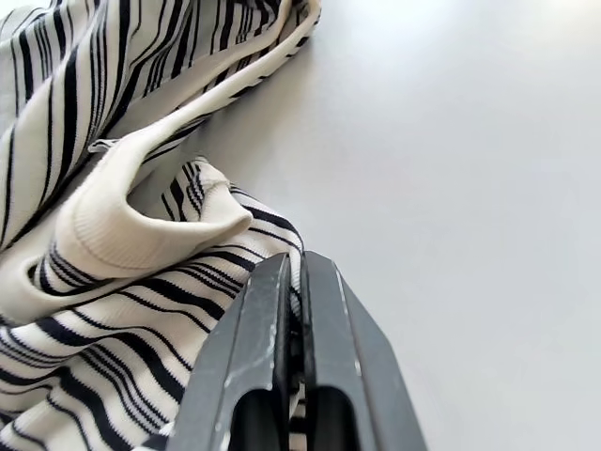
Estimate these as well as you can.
Query: Estimate depth: point (114, 363).
(a) 0.179 m (b) 0.092 m
Result: (b)
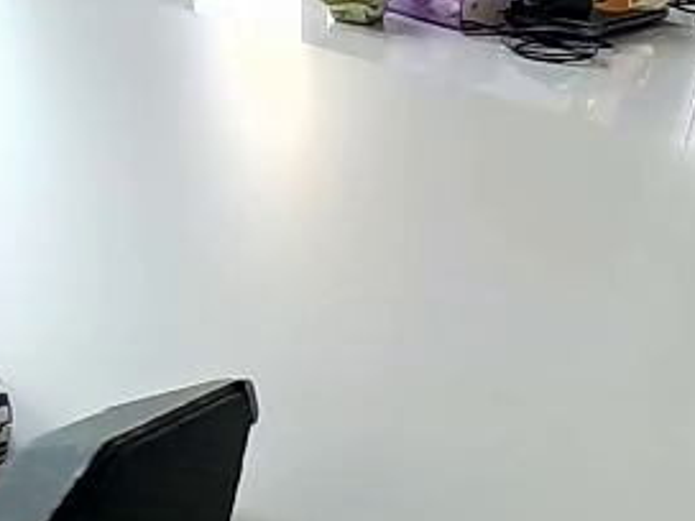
Query: Estimate depth: point (90, 264).
(a) 0.156 m (b) 0.336 m
Result: (b)
